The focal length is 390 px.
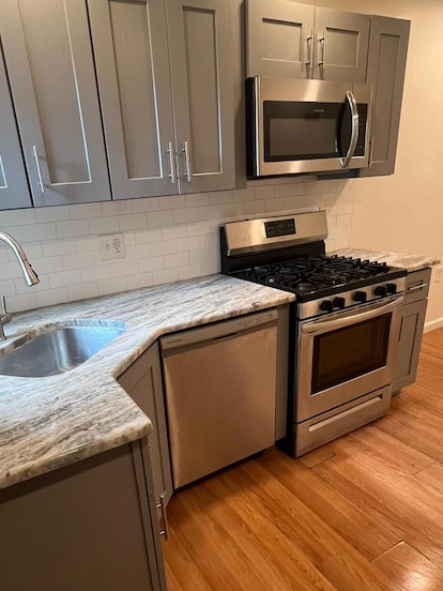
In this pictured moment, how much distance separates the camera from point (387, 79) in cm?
250

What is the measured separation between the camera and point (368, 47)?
2.36 metres

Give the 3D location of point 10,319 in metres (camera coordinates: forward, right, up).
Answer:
(1.58, -0.91, -0.11)

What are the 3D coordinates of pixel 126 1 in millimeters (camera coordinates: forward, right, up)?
(1642, -382, 1130)

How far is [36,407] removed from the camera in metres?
0.98

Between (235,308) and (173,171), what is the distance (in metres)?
0.69

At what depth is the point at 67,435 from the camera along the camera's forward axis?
33.5 inches

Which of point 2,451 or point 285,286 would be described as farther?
point 285,286

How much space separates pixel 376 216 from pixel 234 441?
7.05 ft

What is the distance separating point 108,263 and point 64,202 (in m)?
0.52

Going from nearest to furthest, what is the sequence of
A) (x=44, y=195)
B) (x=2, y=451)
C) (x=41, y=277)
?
(x=2, y=451)
(x=44, y=195)
(x=41, y=277)

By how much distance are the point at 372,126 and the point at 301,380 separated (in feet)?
5.07

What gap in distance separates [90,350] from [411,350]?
6.89 feet

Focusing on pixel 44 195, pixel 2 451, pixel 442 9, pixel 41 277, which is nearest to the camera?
pixel 2 451

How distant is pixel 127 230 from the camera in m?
2.10

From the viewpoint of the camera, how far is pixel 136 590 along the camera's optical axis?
1.02 m

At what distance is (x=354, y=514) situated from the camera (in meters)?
1.78

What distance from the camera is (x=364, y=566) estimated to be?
59.9 inches

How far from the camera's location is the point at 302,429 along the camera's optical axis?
2.13 m

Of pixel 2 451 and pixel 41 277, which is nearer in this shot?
pixel 2 451

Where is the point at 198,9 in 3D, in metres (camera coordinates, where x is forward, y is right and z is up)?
(1.82, -0.11, 1.20)

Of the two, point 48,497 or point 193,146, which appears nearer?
point 48,497

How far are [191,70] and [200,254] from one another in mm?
905
